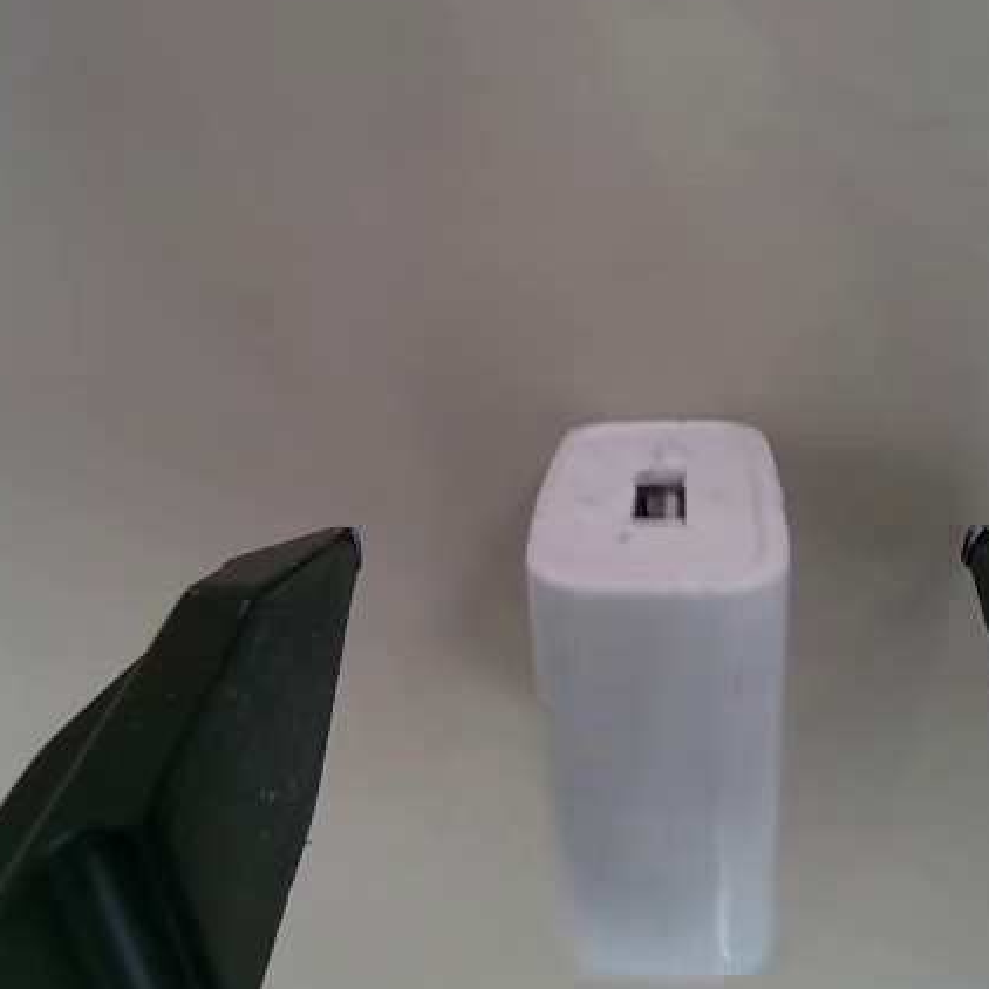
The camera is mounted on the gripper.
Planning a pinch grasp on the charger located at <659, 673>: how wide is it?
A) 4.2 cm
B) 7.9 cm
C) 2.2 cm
C) 2.2 cm
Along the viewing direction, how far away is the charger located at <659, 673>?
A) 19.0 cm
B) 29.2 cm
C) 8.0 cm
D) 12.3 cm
C) 8.0 cm
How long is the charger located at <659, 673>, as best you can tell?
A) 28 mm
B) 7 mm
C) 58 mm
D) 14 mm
C) 58 mm
